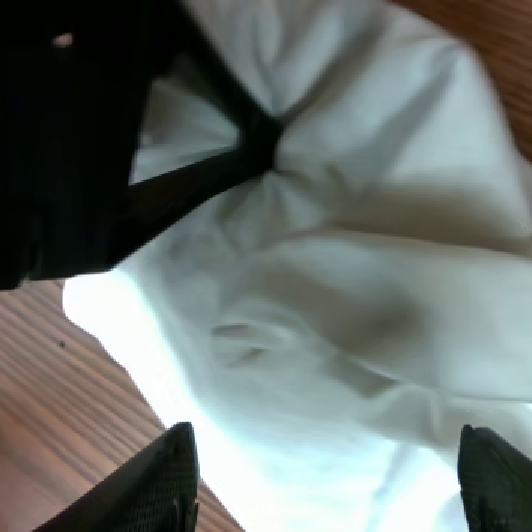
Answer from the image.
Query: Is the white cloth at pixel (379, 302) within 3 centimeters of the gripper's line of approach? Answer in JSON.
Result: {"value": true}
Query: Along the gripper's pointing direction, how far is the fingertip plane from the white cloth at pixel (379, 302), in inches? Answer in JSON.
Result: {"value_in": 1.8}
